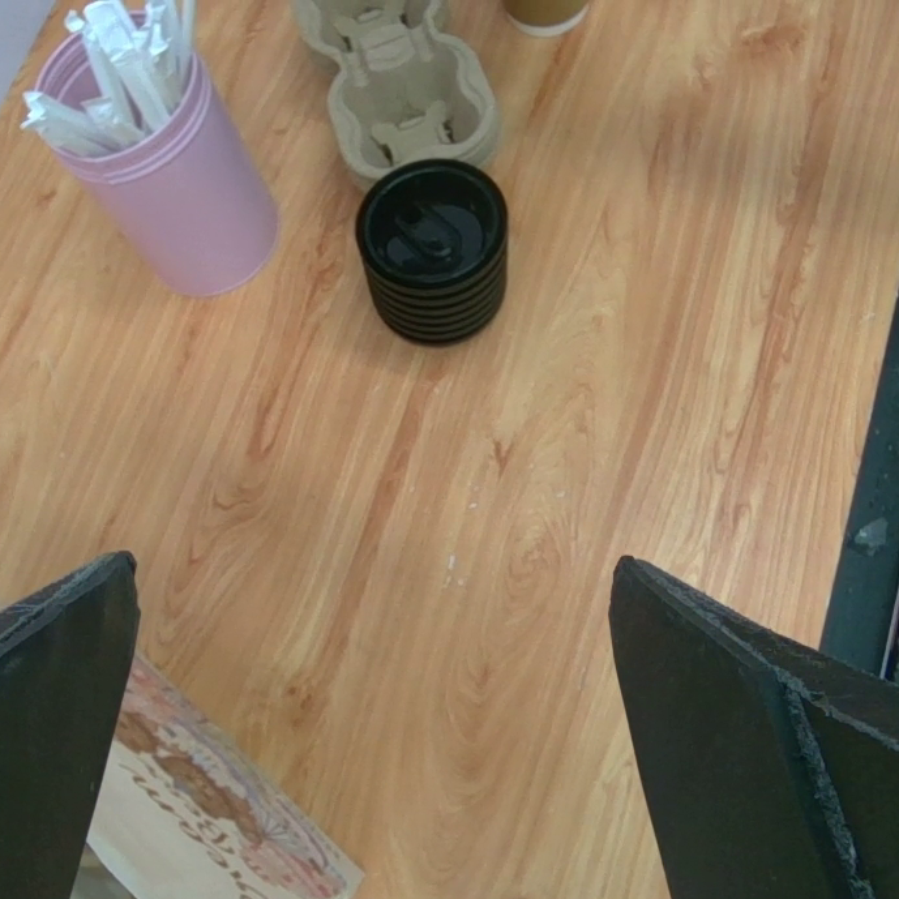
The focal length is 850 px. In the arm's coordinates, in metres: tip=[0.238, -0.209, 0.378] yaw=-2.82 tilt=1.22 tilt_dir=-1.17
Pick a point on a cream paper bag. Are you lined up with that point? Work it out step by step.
Cream paper bag: pixel (204, 846)
Spot straight below the gripper: (518, 719)
Offset right in the image ≈ -0.109 m
Offset up in the image ≈ -0.059 m
Image right, in the arm's axes = (cos(yaw), sin(yaw)) = (cos(-2.82), sin(-2.82)) = (-0.949, -0.316)
Image up, in the arm's axes = (-sin(yaw), cos(yaw)) = (0.316, -0.949)
Move = offset right × image right + offset up × image up = -0.109 × (-0.949, -0.316) + (-0.059) × (0.316, -0.949) = (0.085, 0.090) m
Target = tip + move = (0.238, -0.209) + (0.085, 0.090) = (0.323, -0.119) m
Length of the move = √(0.085² + 0.090²) = 0.124 m
Lined up (within 0.02 m)? 0.124 ≥ 0.02, so no
